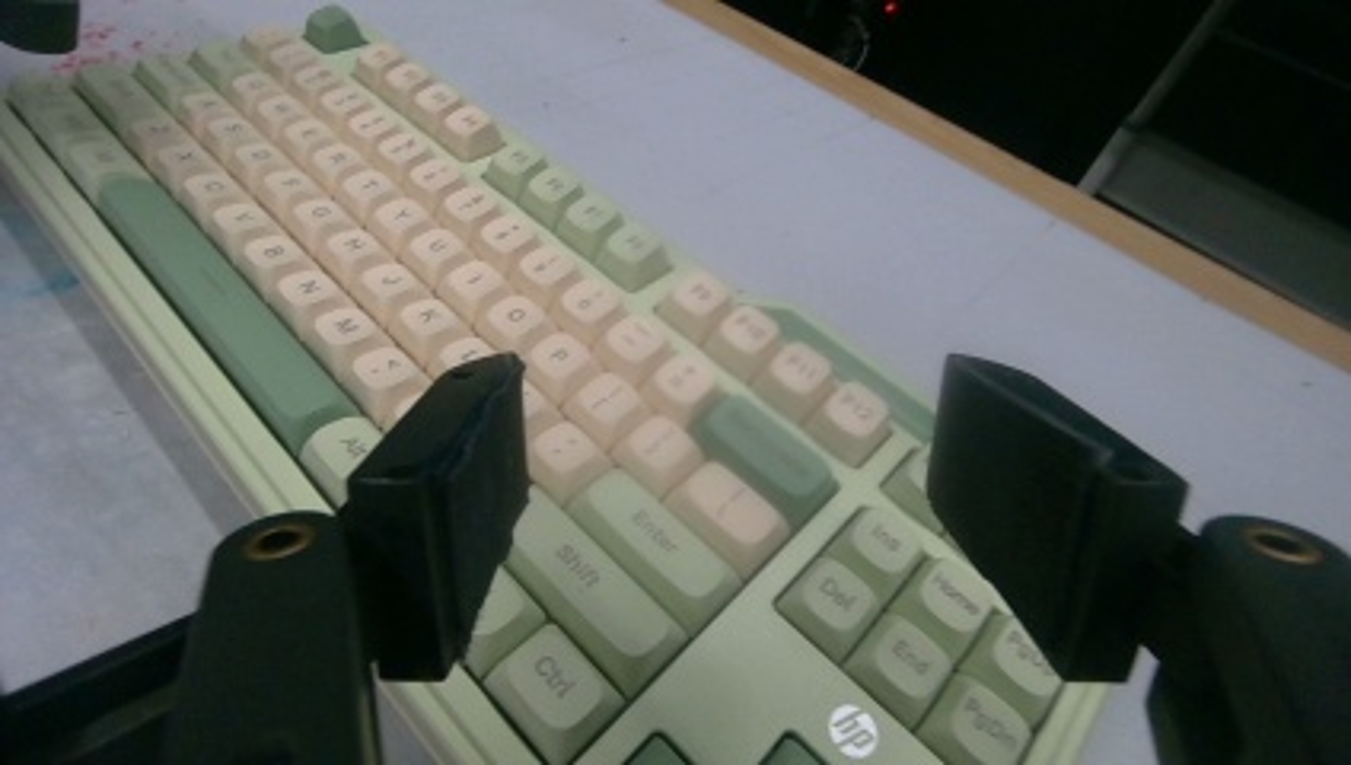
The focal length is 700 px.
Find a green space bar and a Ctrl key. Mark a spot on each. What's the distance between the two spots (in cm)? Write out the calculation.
Green space bar: at (297, 400), depth ~ 16.6 cm
Ctrl key: at (549, 693), depth ~ 13.2 cm
Difference in the image plane ~ 8.6 cm
Depth difference = 16.6 - 13.2 = 3.4 cm
Straight-line distance = sqrt(difference in the image plane**2 + depth difference**2) = sqrt(8.6**2 + 3.4**2) = 9.2 cm
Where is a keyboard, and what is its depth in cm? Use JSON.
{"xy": [326, 237], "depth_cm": 20.8}
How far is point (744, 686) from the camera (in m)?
0.144
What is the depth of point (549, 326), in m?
0.195
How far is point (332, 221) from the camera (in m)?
0.208
